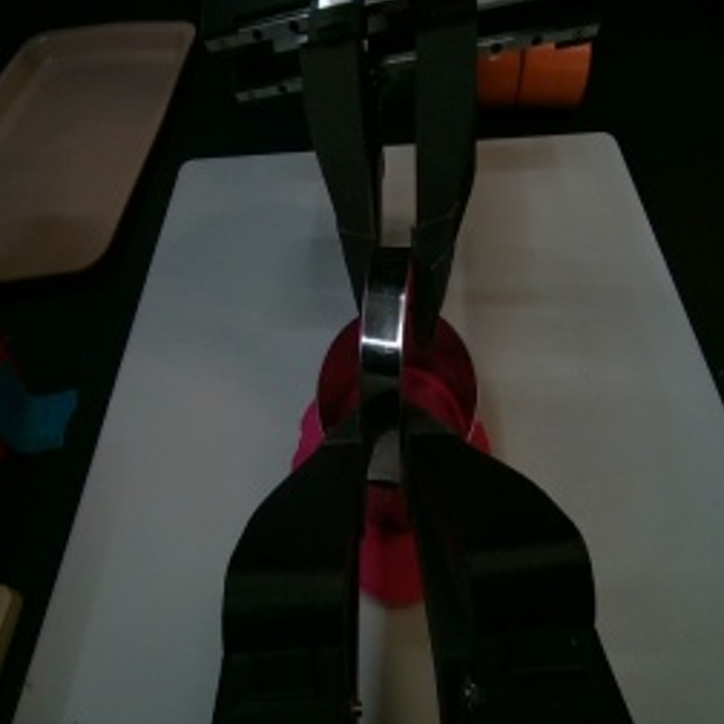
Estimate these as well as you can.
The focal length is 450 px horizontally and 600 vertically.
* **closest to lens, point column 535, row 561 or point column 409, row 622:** Point column 535, row 561
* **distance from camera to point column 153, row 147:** 0.277 meters
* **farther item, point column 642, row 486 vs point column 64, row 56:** Point column 64, row 56
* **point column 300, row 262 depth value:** 0.229 meters
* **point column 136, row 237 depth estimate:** 0.245 meters
